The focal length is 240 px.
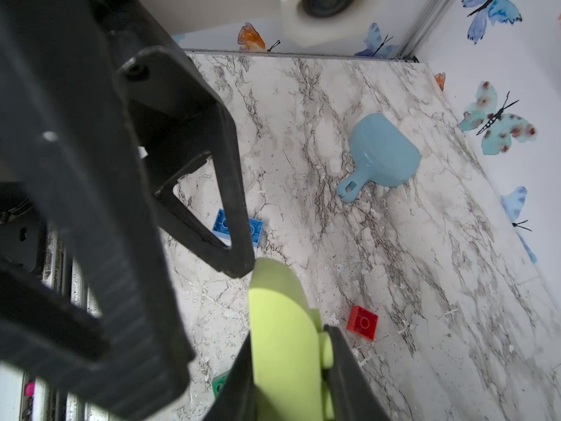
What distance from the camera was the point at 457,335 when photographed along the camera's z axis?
35.7cm

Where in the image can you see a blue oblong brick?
[256, 230]

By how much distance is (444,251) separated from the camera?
0.41 metres

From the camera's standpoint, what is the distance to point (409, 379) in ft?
1.06

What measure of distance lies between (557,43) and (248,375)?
2.065 ft

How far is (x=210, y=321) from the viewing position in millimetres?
300

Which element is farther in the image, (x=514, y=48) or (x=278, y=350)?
(x=514, y=48)

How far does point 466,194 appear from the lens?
0.46 m

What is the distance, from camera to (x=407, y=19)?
546 millimetres

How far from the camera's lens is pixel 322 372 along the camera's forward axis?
70 millimetres

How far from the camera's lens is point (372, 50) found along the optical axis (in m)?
0.60

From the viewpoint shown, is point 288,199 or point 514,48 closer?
point 288,199

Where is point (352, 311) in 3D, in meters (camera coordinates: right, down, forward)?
(0.103, 0.132, 0.330)

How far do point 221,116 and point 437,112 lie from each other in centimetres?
60.3

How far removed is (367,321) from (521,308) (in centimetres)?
31.2

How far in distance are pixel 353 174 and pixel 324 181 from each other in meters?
0.05

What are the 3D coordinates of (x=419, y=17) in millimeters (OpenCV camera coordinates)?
(330, -428, 545)

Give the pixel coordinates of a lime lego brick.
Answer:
(281, 328)

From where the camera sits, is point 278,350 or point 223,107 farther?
point 223,107
